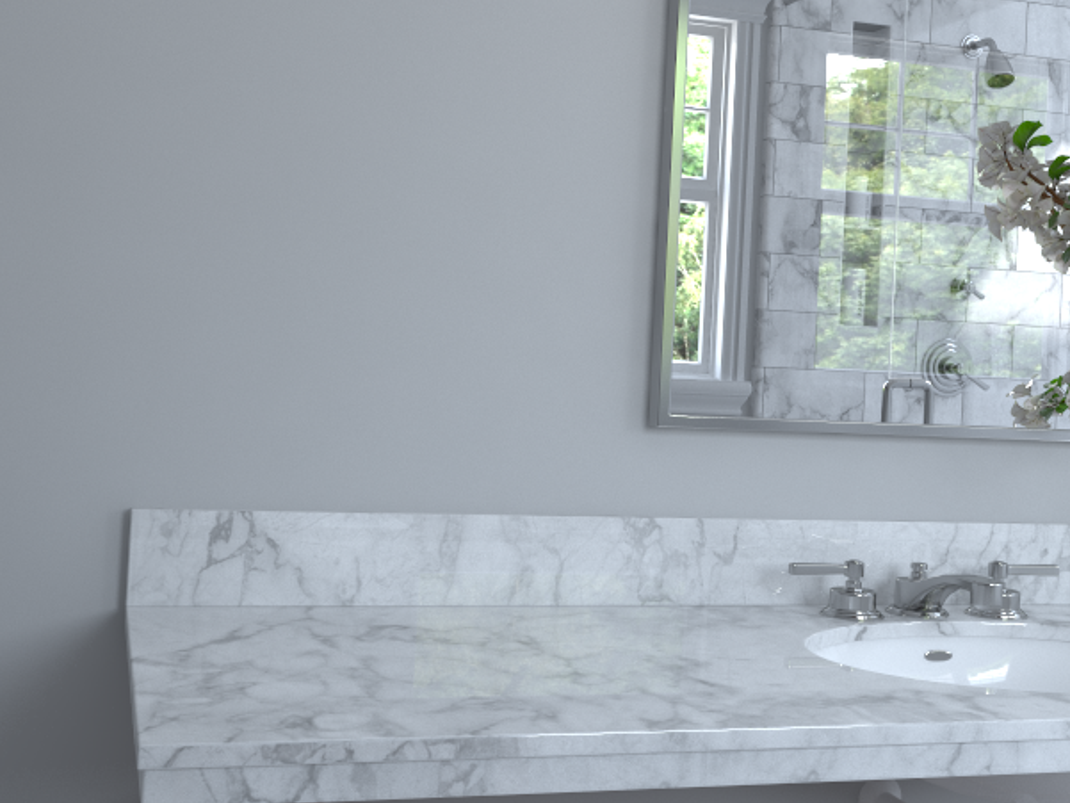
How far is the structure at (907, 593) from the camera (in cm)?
199.6
